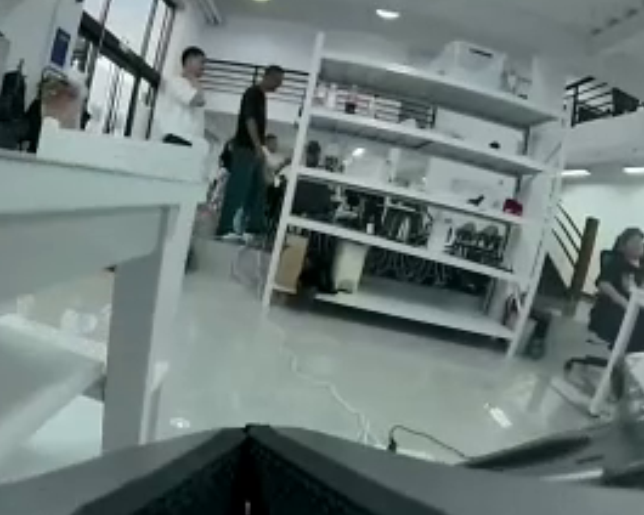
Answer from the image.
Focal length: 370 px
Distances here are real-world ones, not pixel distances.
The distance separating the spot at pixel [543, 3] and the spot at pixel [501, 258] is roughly 2.2 m.
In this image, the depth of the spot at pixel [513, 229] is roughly 3.2 m.
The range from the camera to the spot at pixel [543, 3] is 2.7 m.
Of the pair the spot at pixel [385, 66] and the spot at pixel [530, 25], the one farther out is the spot at pixel [530, 25].
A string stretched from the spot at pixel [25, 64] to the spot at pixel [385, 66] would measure 3.9 m.
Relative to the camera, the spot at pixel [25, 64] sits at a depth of 3.0 m.
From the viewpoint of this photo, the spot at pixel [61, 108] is 3.4 m away.
